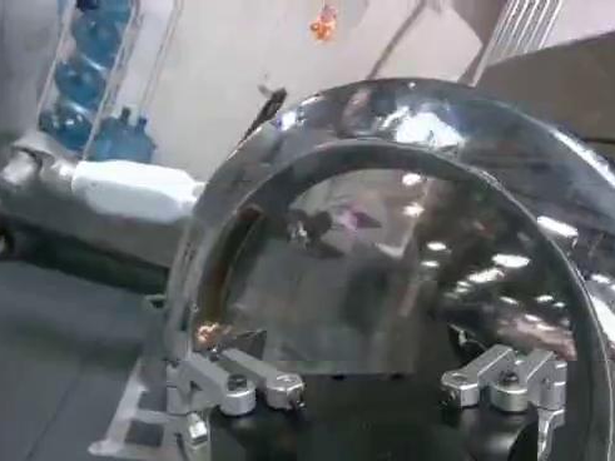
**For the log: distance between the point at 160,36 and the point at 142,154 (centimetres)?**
92.5 cm

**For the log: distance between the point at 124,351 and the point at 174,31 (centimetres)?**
272.8 cm

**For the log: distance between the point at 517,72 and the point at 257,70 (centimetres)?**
306.3 cm

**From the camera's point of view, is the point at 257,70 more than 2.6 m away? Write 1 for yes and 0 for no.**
1

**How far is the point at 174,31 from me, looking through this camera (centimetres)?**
315.8 cm

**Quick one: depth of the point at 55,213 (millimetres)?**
1437 mm

